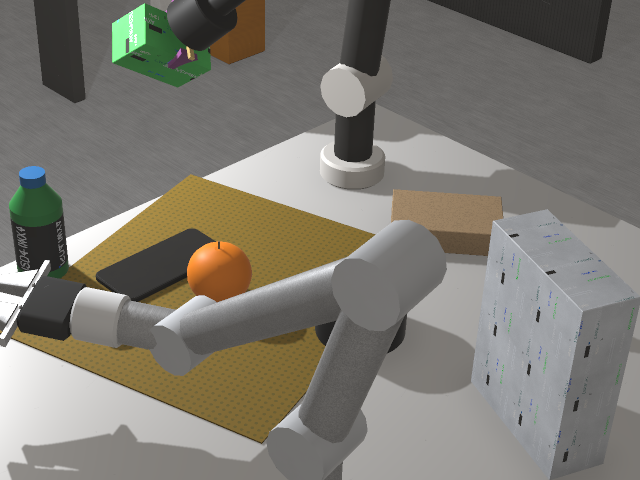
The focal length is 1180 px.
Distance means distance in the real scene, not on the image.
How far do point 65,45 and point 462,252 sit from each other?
190.9 cm

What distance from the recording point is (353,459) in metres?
1.194

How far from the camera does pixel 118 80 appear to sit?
131.38 inches

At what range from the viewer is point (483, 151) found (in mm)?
3065

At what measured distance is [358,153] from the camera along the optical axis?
1619mm

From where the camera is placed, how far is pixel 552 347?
3.681 ft

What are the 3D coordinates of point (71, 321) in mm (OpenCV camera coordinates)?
(-252, 83, 1192)

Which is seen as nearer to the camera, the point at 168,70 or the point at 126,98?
the point at 168,70

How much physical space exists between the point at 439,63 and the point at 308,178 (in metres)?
1.936

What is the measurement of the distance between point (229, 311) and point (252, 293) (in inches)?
1.61

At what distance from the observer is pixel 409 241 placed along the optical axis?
0.842 metres

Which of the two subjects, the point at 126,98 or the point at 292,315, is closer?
the point at 292,315

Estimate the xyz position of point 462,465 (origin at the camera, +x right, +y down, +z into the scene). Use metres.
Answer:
(0.145, 0.229, 1.192)

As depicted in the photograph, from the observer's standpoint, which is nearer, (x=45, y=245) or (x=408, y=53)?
(x=45, y=245)

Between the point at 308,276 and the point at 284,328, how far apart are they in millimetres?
77

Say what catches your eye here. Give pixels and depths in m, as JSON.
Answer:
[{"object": "bottle", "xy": [38, 224], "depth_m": 1.377}, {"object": "box", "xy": [451, 218], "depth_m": 1.513}]

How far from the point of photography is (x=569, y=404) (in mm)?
1125

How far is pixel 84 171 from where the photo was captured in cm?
291.3
